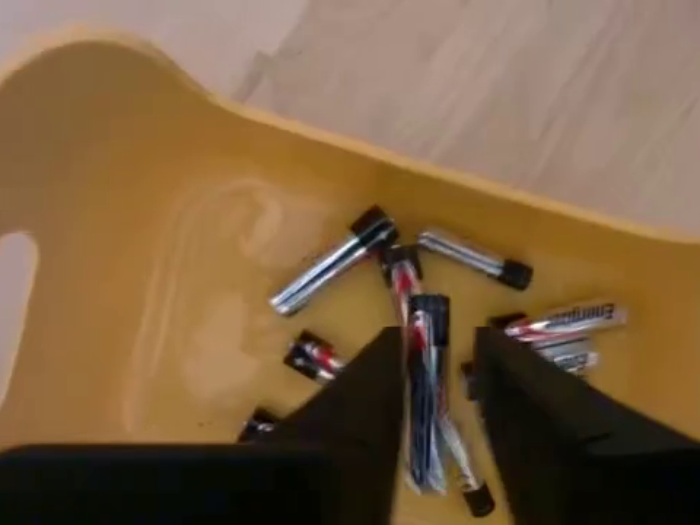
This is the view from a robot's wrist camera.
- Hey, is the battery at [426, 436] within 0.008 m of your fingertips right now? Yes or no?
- No.
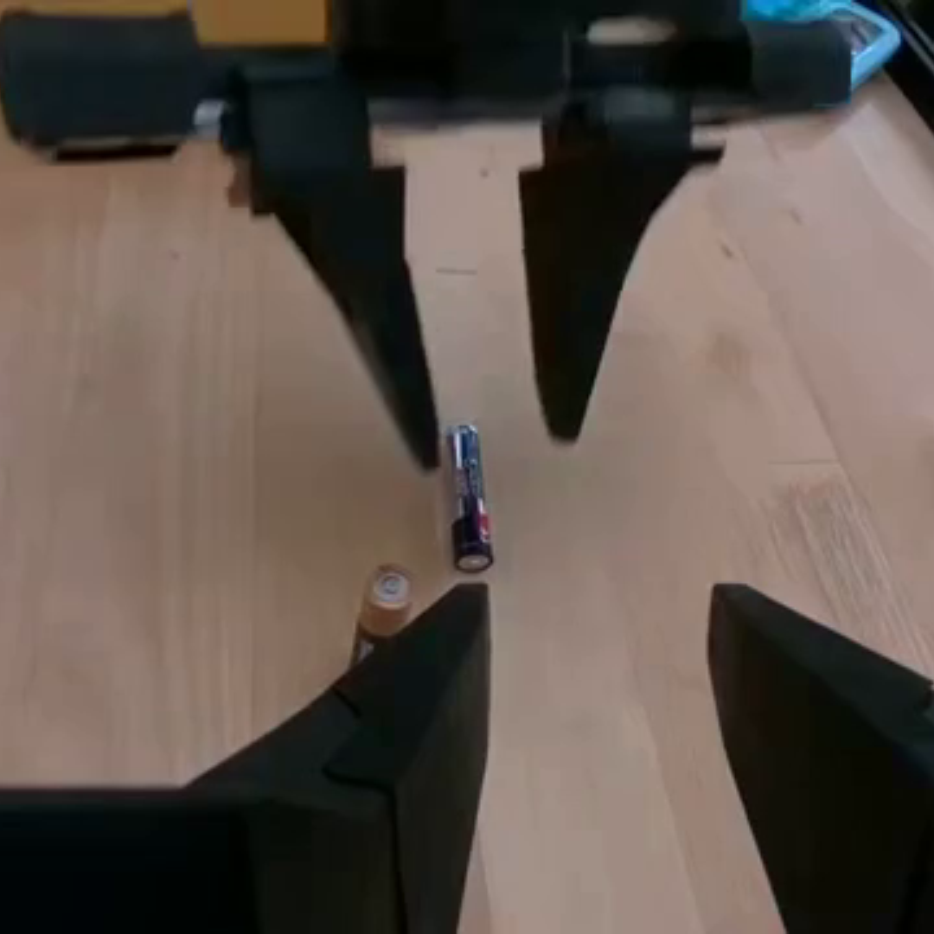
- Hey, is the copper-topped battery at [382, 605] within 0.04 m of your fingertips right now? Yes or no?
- No.
